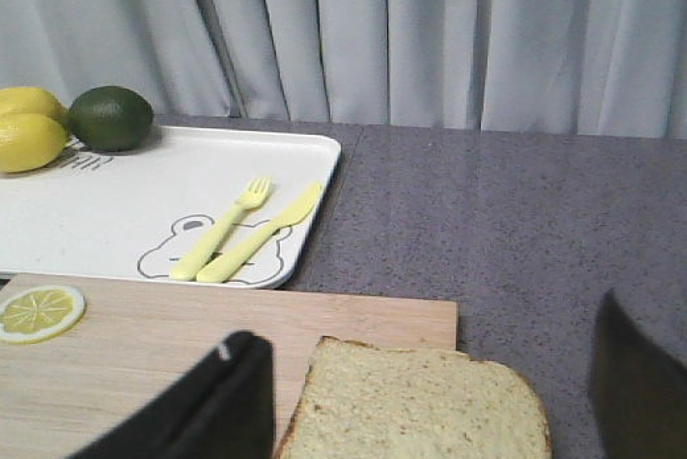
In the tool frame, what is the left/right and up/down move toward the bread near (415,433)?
5 millimetres left and 172 millimetres down
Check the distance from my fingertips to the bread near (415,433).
252 millimetres
